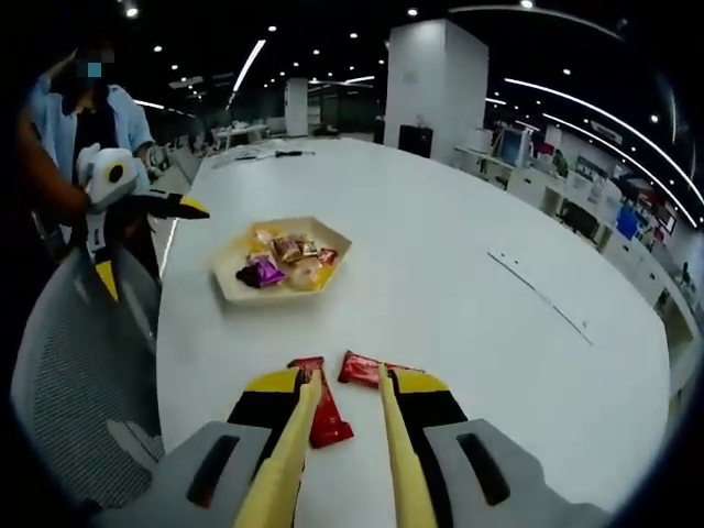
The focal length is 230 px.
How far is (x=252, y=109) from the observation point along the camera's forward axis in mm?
4429

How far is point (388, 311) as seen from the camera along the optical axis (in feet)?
0.95

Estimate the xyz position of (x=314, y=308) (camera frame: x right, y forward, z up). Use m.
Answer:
(-0.043, 0.291, -0.050)

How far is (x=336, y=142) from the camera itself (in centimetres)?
148.9

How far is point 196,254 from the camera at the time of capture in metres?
0.37

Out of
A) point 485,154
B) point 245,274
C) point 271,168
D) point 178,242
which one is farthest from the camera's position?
point 485,154

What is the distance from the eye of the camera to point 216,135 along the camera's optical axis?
4355 mm

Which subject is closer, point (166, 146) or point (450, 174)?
point (450, 174)

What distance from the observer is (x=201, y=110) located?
152.17 inches

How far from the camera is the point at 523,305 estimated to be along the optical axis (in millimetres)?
297

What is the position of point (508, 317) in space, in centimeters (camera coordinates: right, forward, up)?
(23.7, 27.8, -7.1)

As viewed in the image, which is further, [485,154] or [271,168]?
[485,154]

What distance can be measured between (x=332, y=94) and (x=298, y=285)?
6.16 metres

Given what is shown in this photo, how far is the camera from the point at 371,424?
0.582ft

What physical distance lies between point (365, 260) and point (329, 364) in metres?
0.19

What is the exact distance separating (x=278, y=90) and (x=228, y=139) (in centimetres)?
182.2

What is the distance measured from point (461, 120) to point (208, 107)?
18.133 feet
